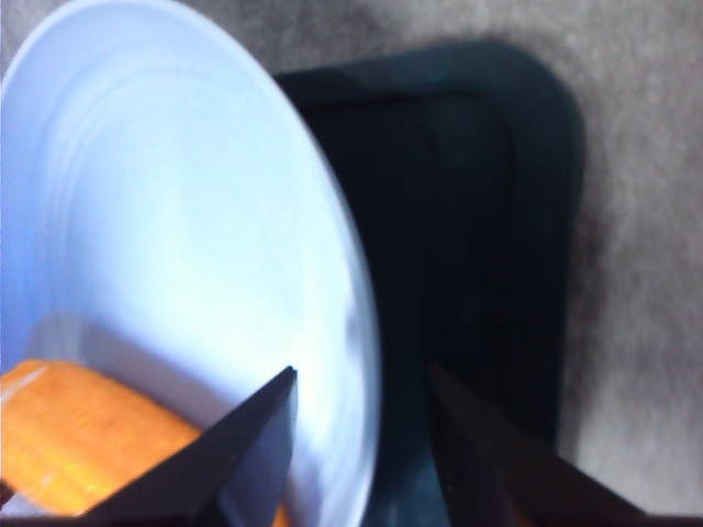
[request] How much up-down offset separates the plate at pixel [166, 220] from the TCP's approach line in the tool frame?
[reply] About 2.4cm up.
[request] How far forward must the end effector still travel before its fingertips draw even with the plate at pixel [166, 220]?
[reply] Looks like 6.0cm.
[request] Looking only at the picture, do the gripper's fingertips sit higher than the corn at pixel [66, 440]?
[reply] Yes.
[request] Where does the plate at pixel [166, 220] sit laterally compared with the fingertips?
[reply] Maybe 6.7cm to the left.
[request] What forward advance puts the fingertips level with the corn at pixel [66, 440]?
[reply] Around 2.8cm to go.
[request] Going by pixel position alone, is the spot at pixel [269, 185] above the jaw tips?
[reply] Yes.
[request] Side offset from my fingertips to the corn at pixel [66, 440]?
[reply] My estimate is 9.8cm to the left.
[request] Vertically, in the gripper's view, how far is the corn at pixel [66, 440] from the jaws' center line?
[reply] It's 4.3cm down.
